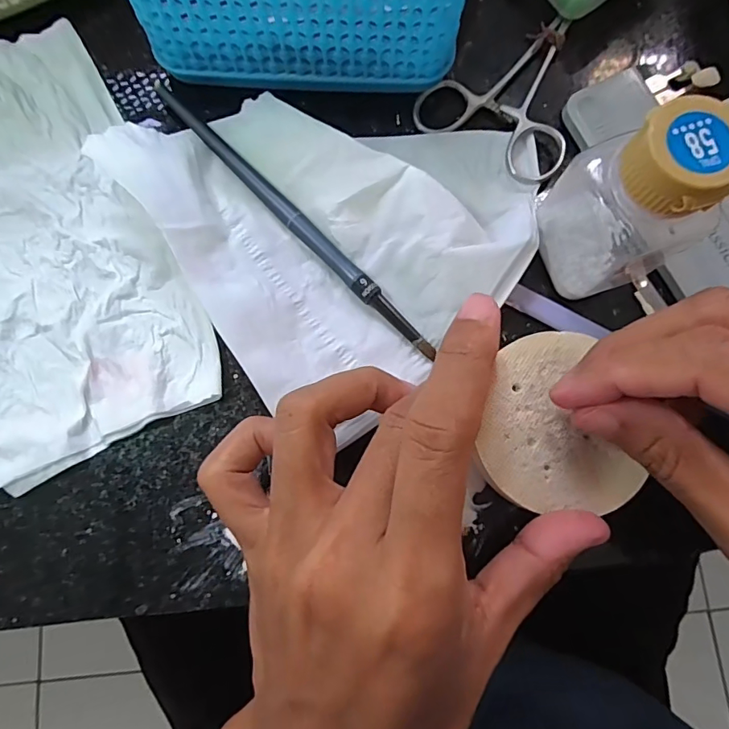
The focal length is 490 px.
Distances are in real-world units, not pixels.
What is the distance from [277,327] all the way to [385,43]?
0.387 ft

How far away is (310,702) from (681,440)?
0.126 metres

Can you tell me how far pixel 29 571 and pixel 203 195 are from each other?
155mm

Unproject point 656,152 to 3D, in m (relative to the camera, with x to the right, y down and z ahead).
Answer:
(0.081, -0.059, 0.134)

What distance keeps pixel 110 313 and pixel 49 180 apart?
0.066 meters

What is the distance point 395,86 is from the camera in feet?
0.684

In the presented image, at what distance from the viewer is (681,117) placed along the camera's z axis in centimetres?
13.6

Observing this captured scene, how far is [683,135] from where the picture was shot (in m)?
0.135

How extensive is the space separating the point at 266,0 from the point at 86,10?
11.2cm

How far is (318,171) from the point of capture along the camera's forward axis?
0.195m

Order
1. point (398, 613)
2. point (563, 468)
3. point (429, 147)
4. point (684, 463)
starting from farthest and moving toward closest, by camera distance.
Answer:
point (429, 147) > point (563, 468) > point (684, 463) > point (398, 613)

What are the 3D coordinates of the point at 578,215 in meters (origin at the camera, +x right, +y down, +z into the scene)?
(0.085, -0.059, 0.194)

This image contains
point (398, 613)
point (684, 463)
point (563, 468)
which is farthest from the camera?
point (563, 468)

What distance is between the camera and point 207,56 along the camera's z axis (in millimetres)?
198

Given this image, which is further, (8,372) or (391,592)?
(8,372)

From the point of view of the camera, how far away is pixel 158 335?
19.3cm

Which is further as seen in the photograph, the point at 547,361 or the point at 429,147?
the point at 429,147

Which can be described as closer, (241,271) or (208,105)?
(241,271)

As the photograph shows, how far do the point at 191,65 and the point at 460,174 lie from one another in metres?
0.121

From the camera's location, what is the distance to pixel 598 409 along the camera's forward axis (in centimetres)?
14.9

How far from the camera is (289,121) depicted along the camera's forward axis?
200 mm

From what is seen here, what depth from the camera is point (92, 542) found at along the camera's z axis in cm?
17.9

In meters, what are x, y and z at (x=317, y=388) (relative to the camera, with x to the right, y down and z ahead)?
(-0.014, 0.007, 0.146)
